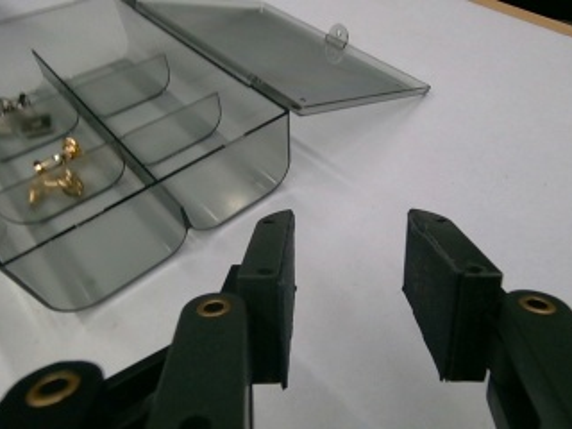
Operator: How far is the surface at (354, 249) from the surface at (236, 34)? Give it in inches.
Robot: 8.9 in
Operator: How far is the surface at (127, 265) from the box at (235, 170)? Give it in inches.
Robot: 2.3 in
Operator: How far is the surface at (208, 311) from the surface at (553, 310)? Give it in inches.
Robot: 2.3 in
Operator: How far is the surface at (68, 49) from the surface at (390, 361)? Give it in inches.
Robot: 10.9 in
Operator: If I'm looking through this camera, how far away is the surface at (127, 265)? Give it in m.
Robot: 0.167 m
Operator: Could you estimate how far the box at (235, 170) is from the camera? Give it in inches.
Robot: 6.8 in
